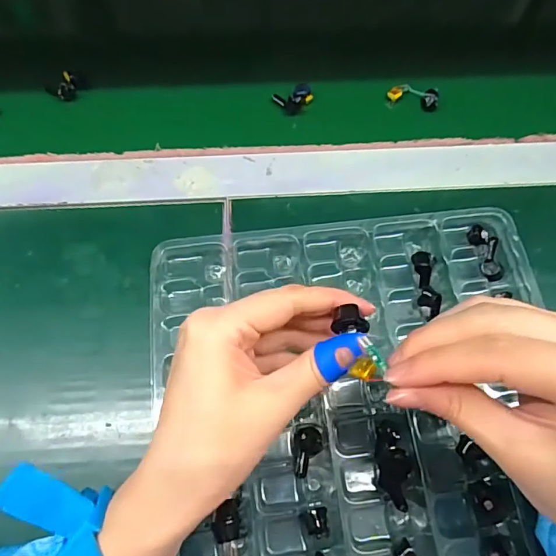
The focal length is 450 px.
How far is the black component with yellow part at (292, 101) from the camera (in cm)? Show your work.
Opposite edges: (272, 101), (310, 87)
Actual span ≈ 3.5 cm
Span in pixels = √((310 - 272)² + (101 - 87)²) = 40 px
Depth = focal length · actual span / span in pixels = 450 · 3.5 / 40 = 39.4 cm
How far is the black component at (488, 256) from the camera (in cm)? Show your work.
Opposite edges: (476, 224), (499, 279)
Actual span ≈ 4.2 cm
Span in pixels = √((499 - 476)² + (279 - 224)²) = 60 px
Depth = focal length · actual span / span in pixels = 450 · 4.2 / 60 = 31.5 cm
